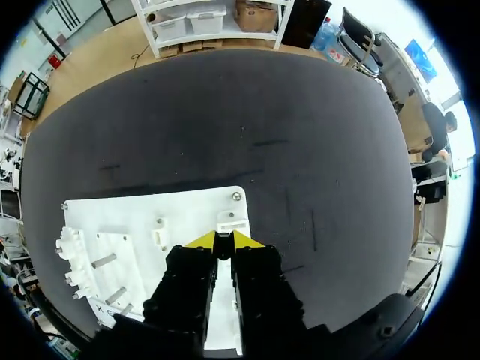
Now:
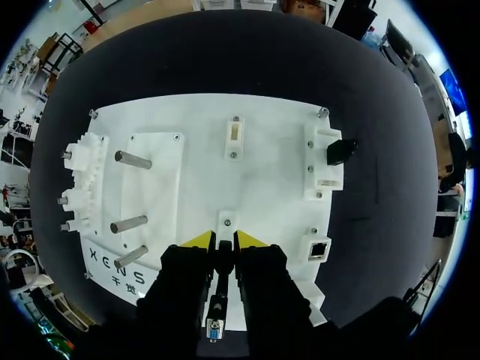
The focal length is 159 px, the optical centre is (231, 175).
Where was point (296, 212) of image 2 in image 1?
[223, 281]
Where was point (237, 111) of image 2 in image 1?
[160, 210]
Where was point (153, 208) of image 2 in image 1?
[126, 283]
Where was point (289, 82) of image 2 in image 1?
[204, 162]
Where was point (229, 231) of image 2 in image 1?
hidden
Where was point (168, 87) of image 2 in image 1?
[109, 185]
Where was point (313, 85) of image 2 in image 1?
[231, 155]
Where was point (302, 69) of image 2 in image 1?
[219, 137]
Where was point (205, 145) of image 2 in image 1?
[145, 241]
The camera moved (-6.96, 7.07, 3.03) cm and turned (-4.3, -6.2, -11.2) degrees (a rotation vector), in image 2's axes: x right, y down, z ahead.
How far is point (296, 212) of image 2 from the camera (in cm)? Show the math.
Same point in image 1: (223, 281)
Lens distortion: too large to triangulate
Depth by eye ≈ 12.5 cm
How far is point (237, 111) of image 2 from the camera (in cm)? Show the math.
Same point in image 1: (160, 210)
Lens distortion: too large to triangulate
Depth by eye ≈ 13.6 cm
